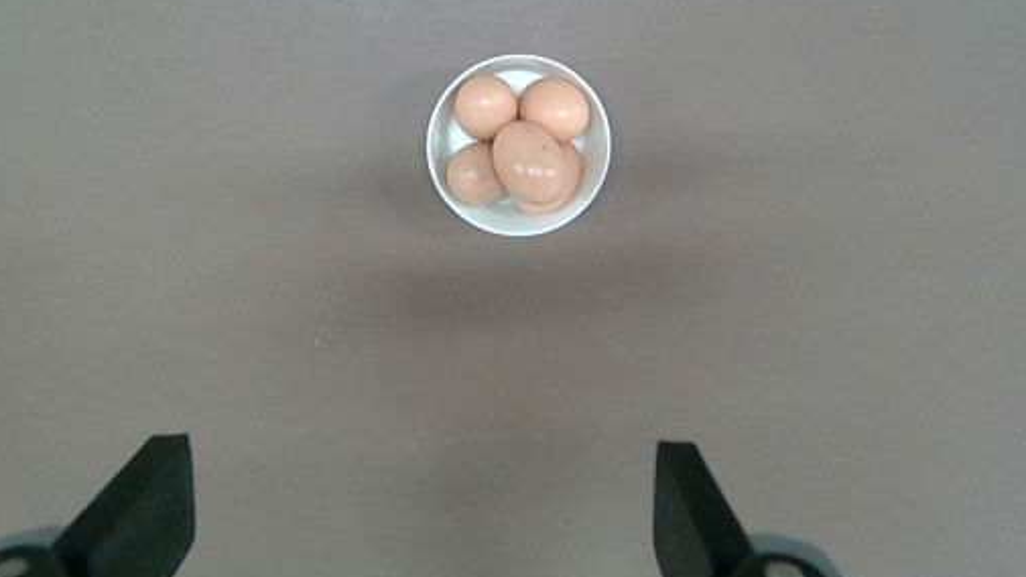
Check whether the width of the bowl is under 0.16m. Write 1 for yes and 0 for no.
1

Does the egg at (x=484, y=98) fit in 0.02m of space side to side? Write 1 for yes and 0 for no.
0

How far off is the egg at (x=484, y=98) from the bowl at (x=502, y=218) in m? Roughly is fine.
0.08m

